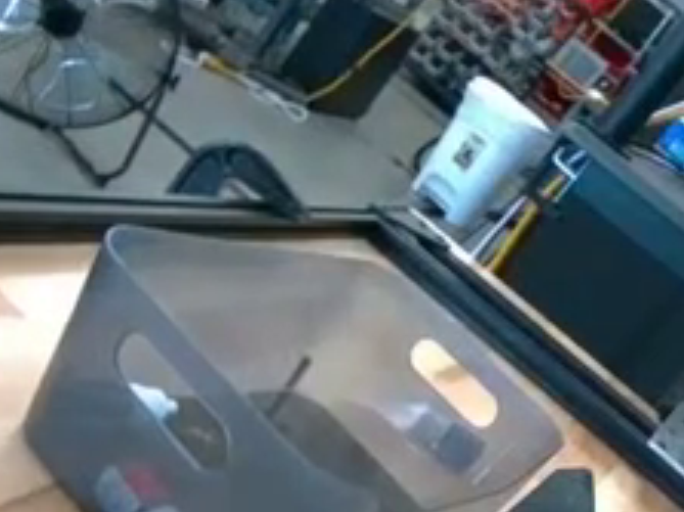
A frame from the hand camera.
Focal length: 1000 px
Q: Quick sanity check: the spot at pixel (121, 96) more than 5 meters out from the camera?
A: no
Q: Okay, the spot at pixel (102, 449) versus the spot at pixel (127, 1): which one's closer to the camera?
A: spot at pixel (102, 449)
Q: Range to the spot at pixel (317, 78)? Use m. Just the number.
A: 3.57
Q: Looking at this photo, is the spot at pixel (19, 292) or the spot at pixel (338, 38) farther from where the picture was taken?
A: spot at pixel (338, 38)
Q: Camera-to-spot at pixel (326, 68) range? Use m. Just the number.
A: 3.57
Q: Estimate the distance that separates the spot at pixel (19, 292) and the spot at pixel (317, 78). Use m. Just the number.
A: 3.15
